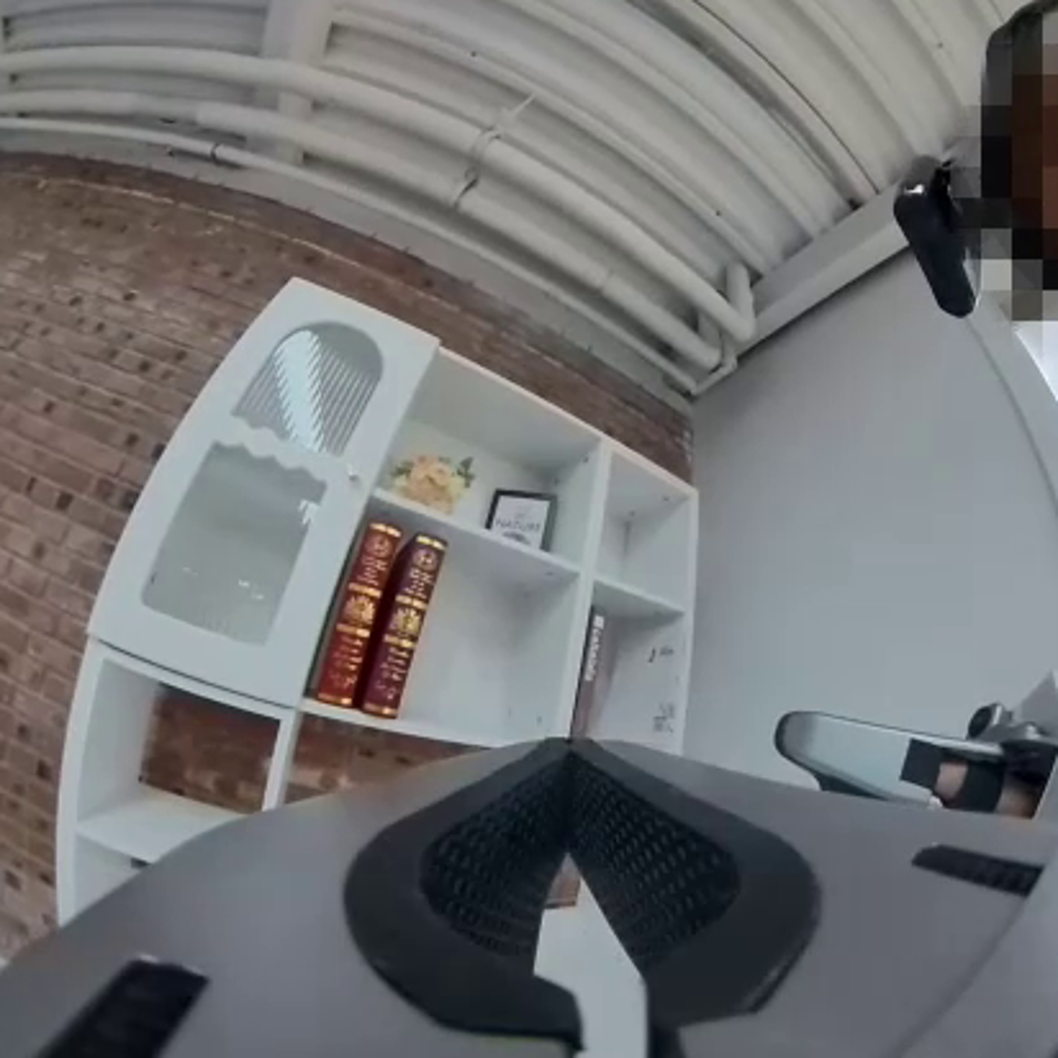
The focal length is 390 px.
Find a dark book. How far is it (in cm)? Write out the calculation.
Pixel: (412, 586)
Edges: (375, 712), (426, 536)
Apparent size = √((426 - 375)² + (712 - 536)²) = 183 px
Physical size ≈ 26.7 cm
Distance from the camera = focal length × physical size / apparent size = 390 × 26.7 / 183 = 56.9 cm
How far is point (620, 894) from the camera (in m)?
0.077
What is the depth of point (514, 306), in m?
1.229
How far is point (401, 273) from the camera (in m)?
1.031
